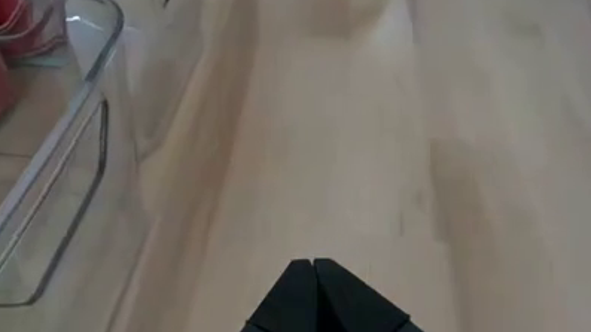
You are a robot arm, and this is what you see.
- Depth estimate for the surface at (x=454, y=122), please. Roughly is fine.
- 30 centimeters
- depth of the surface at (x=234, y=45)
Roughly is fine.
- 35 centimeters
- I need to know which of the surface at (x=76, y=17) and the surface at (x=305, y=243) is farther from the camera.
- the surface at (x=76, y=17)
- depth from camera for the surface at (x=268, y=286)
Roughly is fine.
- 21 centimeters
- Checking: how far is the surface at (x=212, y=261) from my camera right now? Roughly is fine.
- 22 centimeters
